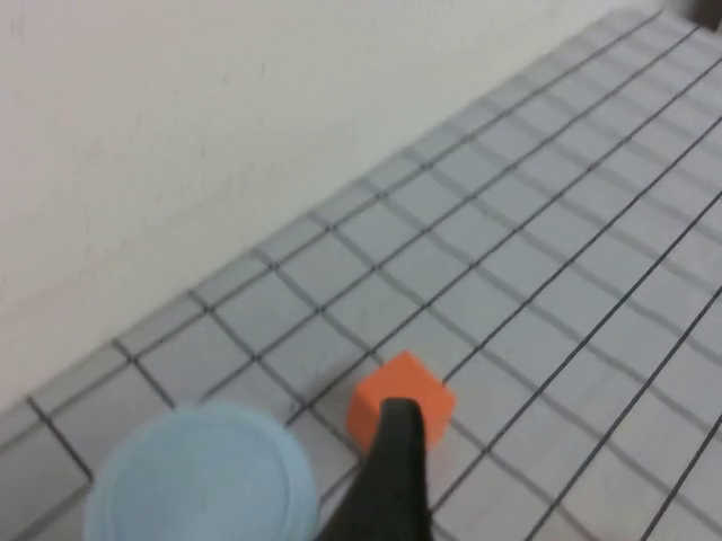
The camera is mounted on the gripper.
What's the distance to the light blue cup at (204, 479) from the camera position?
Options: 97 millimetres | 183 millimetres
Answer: 183 millimetres
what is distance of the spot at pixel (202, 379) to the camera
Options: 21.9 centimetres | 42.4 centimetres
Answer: 42.4 centimetres
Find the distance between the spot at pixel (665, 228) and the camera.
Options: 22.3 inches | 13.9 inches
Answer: 22.3 inches
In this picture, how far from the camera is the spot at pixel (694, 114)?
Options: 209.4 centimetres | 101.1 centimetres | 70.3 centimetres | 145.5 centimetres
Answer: 70.3 centimetres
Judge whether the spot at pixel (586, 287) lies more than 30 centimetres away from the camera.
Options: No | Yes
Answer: Yes
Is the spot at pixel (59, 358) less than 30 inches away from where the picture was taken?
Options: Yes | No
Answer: Yes
